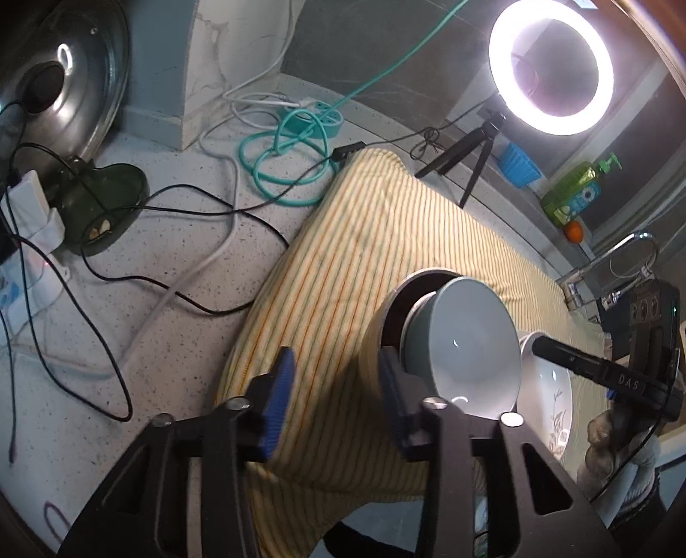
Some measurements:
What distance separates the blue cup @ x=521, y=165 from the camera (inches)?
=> 17.3
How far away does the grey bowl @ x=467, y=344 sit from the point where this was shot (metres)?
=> 0.155
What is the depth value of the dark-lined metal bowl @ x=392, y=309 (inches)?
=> 6.6
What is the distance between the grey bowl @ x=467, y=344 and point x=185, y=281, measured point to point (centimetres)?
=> 24.2
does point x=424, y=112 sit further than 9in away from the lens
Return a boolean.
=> True
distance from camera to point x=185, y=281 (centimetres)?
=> 22.1
